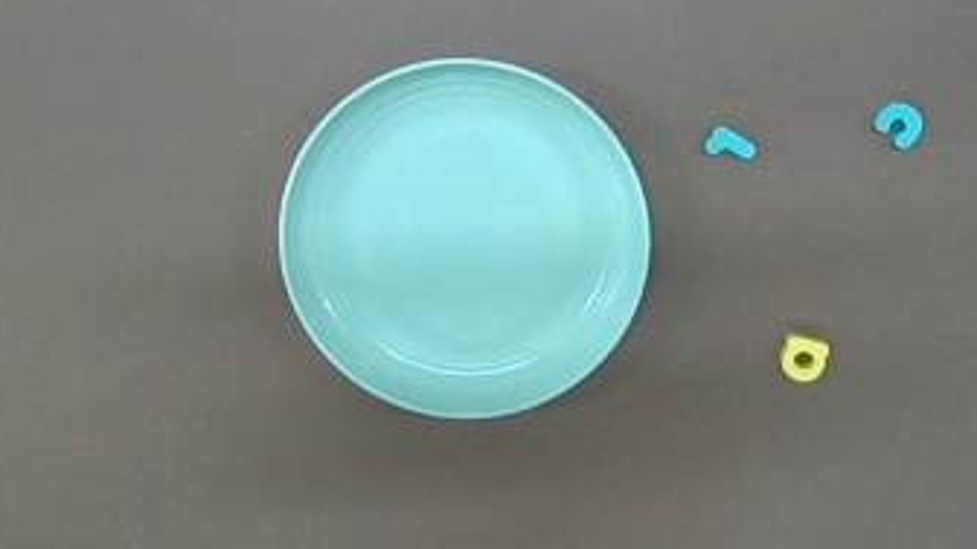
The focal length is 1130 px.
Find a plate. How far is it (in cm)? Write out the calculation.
Location: (463, 207)
Opposite edges: (280, 238), (649, 238)
Size in the image = 649 − 280 = 369 px
Physical size ≈ 19.8 cm
Distance = focal length × physical size ÷ size in the image = 1130 × 19.8 ÷ 369 = 60.6 cm
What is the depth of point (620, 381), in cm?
64.5
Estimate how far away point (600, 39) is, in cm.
60.8
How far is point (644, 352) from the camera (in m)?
0.642
